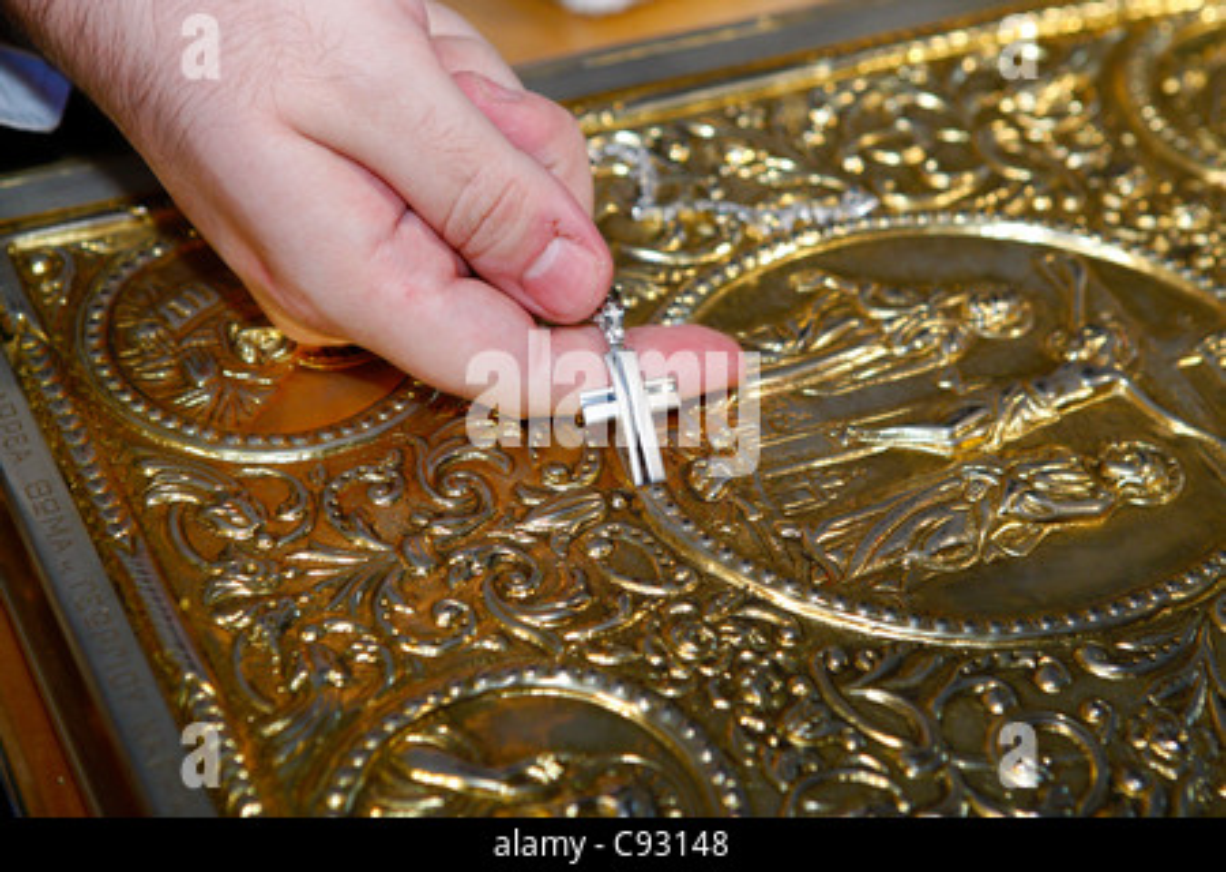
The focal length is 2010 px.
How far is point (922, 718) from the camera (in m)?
0.434
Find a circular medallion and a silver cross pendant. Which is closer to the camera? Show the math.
Circular medallion: at (538, 756), depth ≈ 42.5 cm
Silver cross pendant: at (630, 399), depth ≈ 47.4 cm
Depths: 42.5 < 47.4
Closer to the camera: circular medallion
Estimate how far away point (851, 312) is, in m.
0.523
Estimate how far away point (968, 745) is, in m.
0.430
